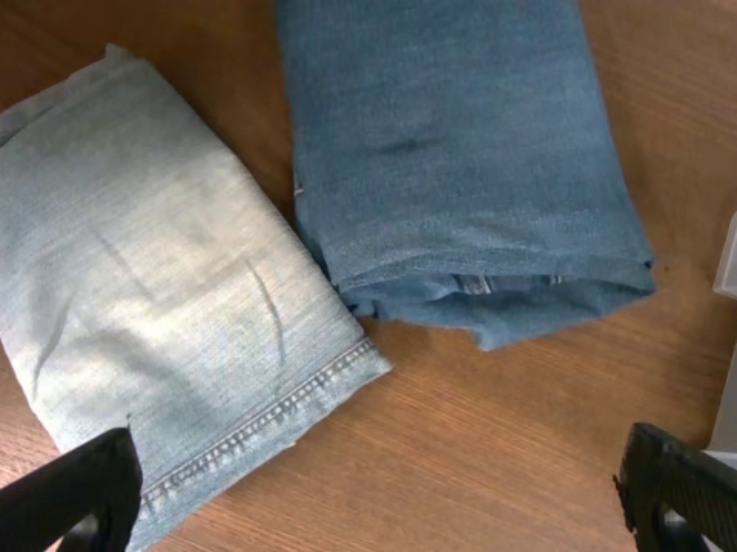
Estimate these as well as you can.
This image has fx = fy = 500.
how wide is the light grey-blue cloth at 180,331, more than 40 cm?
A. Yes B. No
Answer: B.
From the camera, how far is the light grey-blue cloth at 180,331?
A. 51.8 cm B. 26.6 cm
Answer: B.
